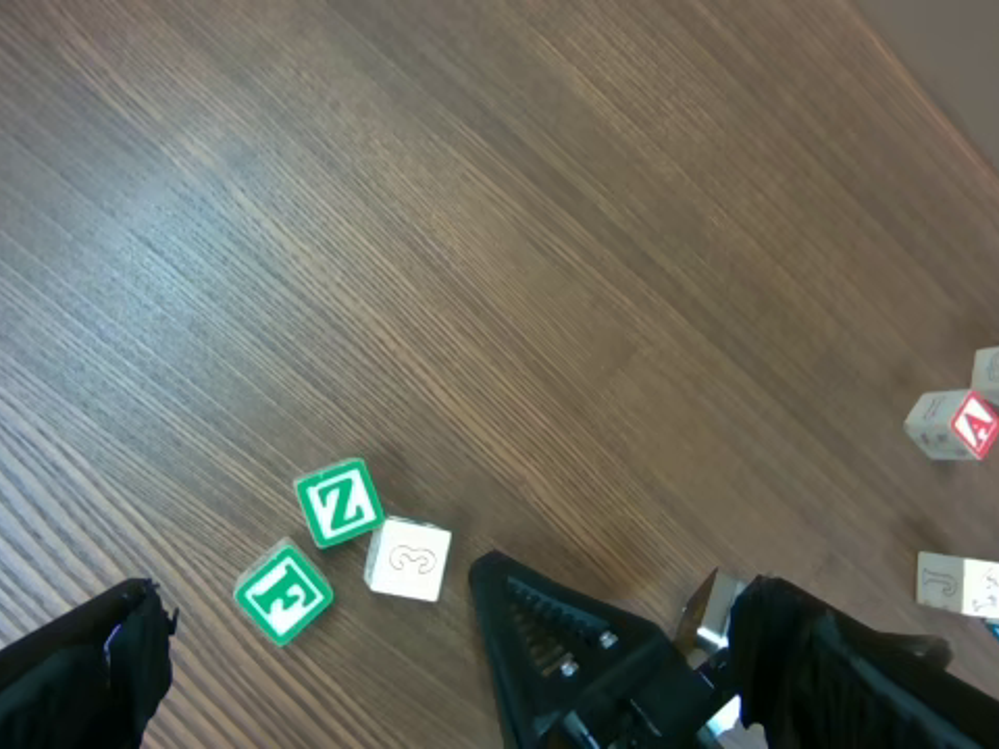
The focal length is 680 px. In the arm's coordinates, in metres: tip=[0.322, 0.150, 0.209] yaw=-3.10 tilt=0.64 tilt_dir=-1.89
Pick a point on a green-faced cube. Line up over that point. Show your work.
Green-faced cube: at (338, 492)
Going straight down, the gripper lands at: (338, 517)
Error right in the image ≈ -0.001 m
Error up in the image ≈ 0.010 m
Image right, in the arm's axes = (cos(yaw), sin(yaw)) = (cos(-3.10), sin(-3.10)) = (-0.999, -0.042)
Image up, in the arm's axes = (-sin(yaw), cos(yaw)) = (0.042, -0.999)
Move = error right × image right + error up × image up = -0.001 × (-0.999, -0.042) + 0.010 × (0.042, -0.999) = (0.001, -0.010) m
Goal = tip + move = (0.322, 0.150) + (0.001, -0.010) = (0.323, 0.140) m
Distance to move = √(0.001² + (-0.010)²) = 0.010 m
Lined up before the move (within 0.02 m)? 0.010 < 0.02, so yes
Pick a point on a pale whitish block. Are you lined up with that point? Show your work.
Pale whitish block: at (962, 583)
Going straight down, the gripper lands at: (338, 517)
Error right in the image ≈ 0.338 m
Error up in the image ≈ -0.039 m
Image right, in the arm's axes = (cos(yaw), sin(yaw)) = (cos(-3.10), sin(-3.10)) = (-0.999, -0.042)
Image up, in the arm's axes = (-sin(yaw), cos(yaw)) = (0.042, -0.999)
Move = error right × image right + error up × image up = 0.338 × (-0.999, -0.042) + (-0.039) × (0.042, -0.999) = (-0.339, 0.025) m
Goal = tip + move = (0.322, 0.150) + (-0.339, 0.025) = (-0.017, 0.175) m
Distance to move = √((-0.339)² + 0.025²) = 0.340 m
Lined up (within 0.02 m)? 0.340 ≥ 0.02, so no
